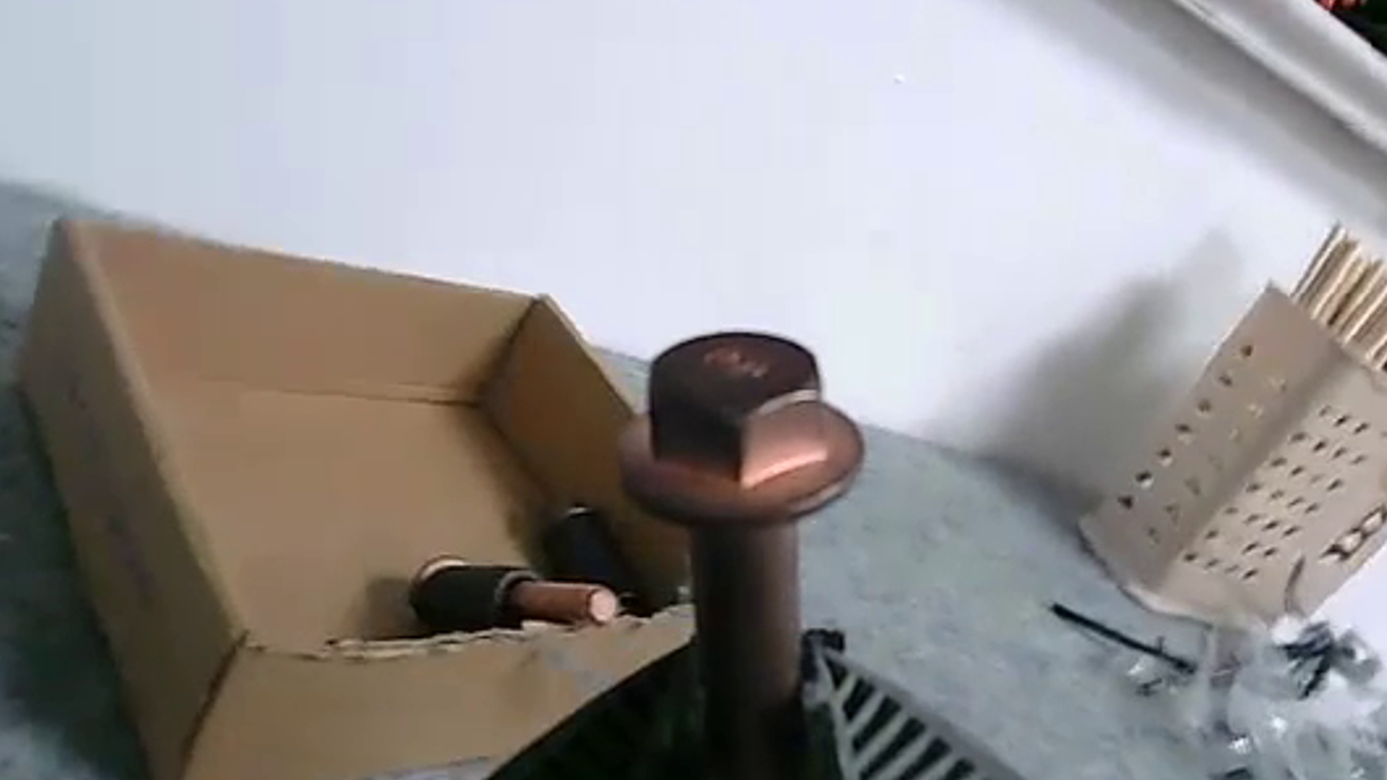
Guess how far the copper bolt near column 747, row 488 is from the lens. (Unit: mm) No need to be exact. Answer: 108
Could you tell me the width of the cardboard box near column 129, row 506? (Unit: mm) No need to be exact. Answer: 159
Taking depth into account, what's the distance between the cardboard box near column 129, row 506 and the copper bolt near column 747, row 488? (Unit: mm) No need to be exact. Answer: 197
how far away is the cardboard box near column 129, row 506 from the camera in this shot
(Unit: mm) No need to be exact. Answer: 252
